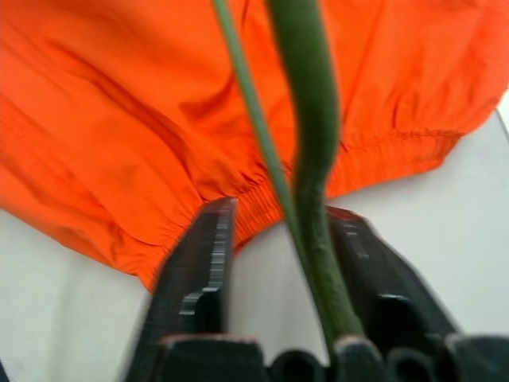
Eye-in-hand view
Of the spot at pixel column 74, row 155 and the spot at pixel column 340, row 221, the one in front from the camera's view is the spot at pixel column 340, row 221.
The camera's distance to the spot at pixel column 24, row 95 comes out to 169 mm.
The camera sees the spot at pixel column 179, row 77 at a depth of 176 mm.
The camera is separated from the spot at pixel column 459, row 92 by 189 mm.
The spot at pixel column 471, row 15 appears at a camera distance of 194 mm.
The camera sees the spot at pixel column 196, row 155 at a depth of 170 mm.
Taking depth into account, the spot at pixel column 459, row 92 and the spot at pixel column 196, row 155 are 163 mm apart.
